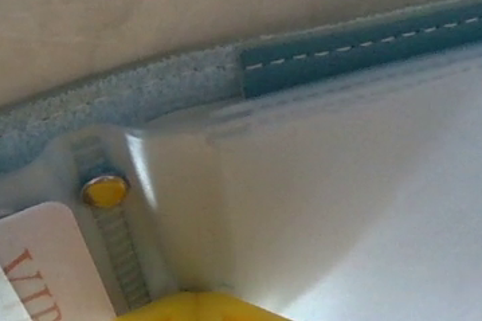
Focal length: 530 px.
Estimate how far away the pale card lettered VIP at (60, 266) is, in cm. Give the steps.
Actual span ≈ 1.1 cm
Edge pixels: (15, 288), (89, 253)
Span in pixels = sqrt((89 - 15)^2 + (288 - 253)^2) = 82 px
Distance = focal length * actual span / span in pixels = 530 * 1.1 / 82 = 7.1 cm
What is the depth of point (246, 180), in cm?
7.4
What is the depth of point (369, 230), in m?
0.086
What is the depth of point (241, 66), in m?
0.071
